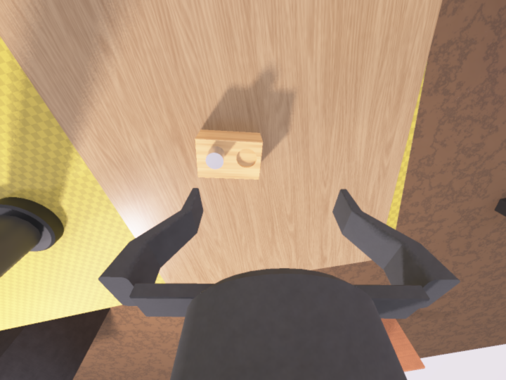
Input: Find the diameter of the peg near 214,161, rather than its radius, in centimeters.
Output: around 2 cm
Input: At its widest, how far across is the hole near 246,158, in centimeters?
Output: around 2 cm
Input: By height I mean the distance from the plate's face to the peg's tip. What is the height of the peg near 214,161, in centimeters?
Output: around 2 cm
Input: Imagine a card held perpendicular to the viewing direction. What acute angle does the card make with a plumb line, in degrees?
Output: around 58°
